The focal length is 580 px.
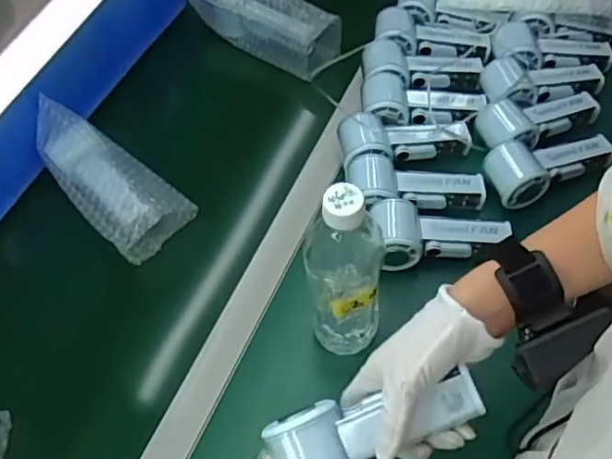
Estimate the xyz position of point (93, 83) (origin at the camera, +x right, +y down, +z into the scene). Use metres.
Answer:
(-0.281, -0.192, 0.807)

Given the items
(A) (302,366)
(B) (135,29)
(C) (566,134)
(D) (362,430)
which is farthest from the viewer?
(B) (135,29)

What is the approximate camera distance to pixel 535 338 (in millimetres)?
368

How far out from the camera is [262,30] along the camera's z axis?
0.812 m

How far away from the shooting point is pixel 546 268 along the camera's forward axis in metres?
0.363

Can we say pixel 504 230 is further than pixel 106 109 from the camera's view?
No

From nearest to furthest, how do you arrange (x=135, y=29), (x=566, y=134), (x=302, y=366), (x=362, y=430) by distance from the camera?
(x=362, y=430) < (x=302, y=366) < (x=566, y=134) < (x=135, y=29)

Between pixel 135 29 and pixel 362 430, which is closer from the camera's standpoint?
pixel 362 430

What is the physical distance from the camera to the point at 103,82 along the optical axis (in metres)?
0.810

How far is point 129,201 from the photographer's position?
0.646 metres

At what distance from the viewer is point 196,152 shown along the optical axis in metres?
0.895

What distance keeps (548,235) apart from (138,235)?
41.1cm

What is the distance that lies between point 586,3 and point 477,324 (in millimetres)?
553

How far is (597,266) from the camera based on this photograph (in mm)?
378

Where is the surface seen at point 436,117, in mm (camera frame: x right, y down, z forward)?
(158, -135, 699)

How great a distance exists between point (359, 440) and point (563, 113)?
0.498m

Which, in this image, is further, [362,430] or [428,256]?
[428,256]

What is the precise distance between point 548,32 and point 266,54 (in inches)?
14.72

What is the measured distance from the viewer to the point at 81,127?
69.0cm

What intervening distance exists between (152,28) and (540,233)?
0.625 metres

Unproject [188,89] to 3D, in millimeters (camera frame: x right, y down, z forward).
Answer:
(-167, -200, 864)

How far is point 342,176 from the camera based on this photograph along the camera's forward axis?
690 mm

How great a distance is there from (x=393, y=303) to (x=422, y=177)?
5.81 inches
